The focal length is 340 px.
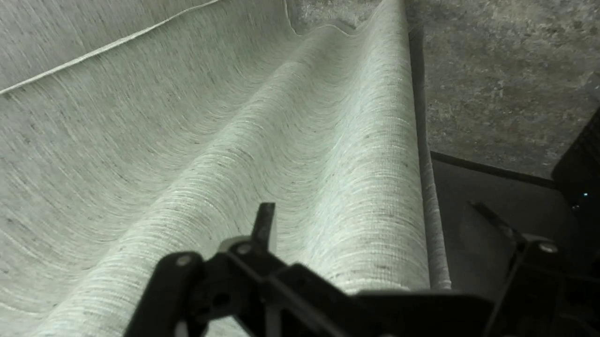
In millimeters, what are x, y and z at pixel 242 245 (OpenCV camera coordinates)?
(-20, 25, 116)

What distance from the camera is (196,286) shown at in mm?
104

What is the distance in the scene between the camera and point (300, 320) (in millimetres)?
84

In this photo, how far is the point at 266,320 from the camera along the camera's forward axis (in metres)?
0.100

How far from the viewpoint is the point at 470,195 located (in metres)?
1.236

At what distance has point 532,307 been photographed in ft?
0.267

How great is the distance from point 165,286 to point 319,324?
0.152 ft

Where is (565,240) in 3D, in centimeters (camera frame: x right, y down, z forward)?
(82.3, 21.9, 107.9)

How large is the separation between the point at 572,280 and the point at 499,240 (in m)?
0.025

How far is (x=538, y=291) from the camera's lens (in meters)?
0.087

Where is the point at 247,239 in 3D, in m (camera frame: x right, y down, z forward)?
(-0.020, 0.024, 0.122)

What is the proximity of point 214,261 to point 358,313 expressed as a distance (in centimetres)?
5.7

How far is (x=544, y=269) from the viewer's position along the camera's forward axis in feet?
0.321

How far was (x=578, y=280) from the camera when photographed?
0.113 meters

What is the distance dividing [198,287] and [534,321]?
0.088m

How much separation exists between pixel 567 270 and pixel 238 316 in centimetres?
10.4

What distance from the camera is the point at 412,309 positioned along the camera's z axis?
9.0cm
